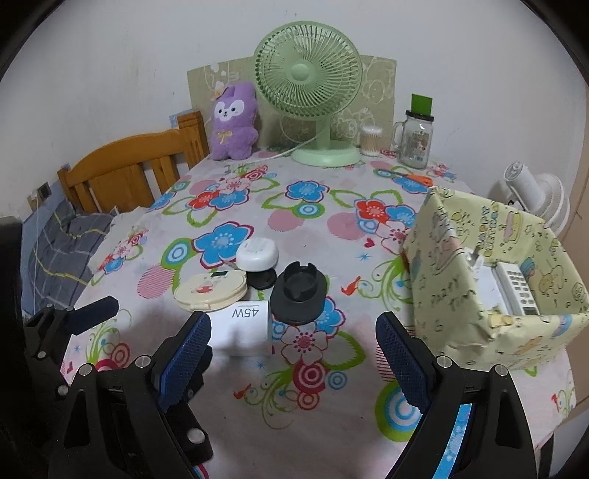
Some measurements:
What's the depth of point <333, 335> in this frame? 190 millimetres
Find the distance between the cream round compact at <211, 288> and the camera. 200 millimetres
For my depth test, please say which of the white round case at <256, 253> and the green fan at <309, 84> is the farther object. The green fan
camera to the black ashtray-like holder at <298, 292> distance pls 216 millimetres
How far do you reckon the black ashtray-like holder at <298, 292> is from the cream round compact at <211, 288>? 83 millimetres
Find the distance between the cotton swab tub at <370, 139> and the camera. 501 millimetres
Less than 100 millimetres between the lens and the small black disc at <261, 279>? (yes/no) No
